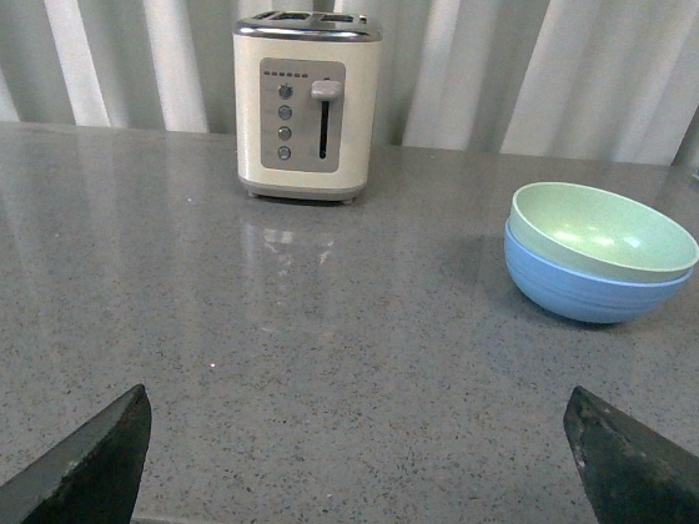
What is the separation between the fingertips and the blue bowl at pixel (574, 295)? 32.0 cm
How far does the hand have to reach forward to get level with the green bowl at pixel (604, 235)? 32.7 cm
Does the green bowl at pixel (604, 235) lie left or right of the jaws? right
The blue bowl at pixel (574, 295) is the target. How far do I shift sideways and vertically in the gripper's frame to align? right: 18.7 cm, then down: 10.8 cm
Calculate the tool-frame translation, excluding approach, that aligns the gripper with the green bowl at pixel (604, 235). right: 25.4 cm, then down: 9.9 cm
